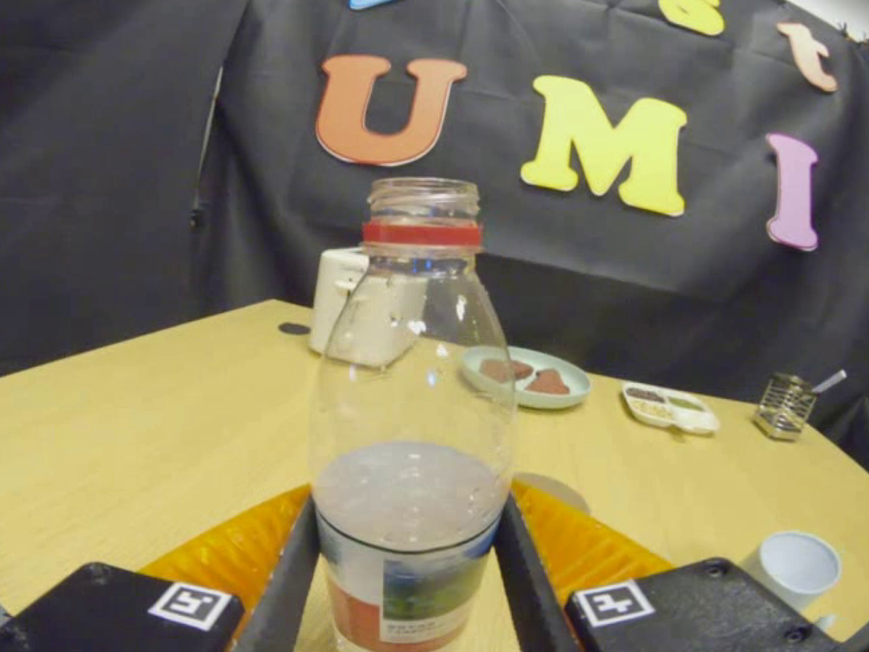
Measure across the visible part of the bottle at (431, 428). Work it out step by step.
True span ~ 5.2 cm
Opposite edges: (312, 421), (510, 433)
Apparent span = sqrt((510 - 312)**2 + (433 - 421)**2) = 198 px
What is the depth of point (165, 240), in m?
0.826
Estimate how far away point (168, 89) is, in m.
0.705
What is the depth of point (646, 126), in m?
0.710
